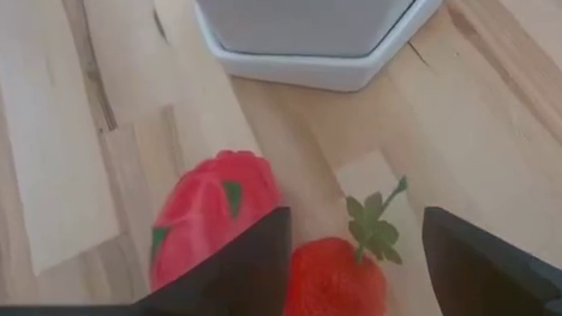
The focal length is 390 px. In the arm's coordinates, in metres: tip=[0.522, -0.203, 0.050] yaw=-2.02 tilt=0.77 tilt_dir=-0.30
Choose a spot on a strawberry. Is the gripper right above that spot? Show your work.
Strawberry: at (332, 296)
Going straight down, the gripper lands at: (368, 234)
Gap right in the image ≈ -0.012 m
Gap up in the image ≈ -0.019 m
Image right, in the arm's axes = (cos(yaw), sin(yaw)) = (cos(-2.02), sin(-2.02)) = (-0.434, -0.901)
Image up, in the arm's axes = (-sin(yaw), cos(yaw)) = (0.901, -0.434)
Move = gap right × image right + gap up × image up = -0.012 × (-0.434, -0.901) + (-0.019) × (0.901, -0.434) = (-0.012, 0.019) m
Goal = tip + move = (0.522, -0.203) + (-0.012, 0.019) = (0.510, -0.184) m
Length of the move = √((-0.012)² + 0.019²) = 0.022 m
Lined up (within 0.02 m)? 0.022 ≥ 0.02, so no
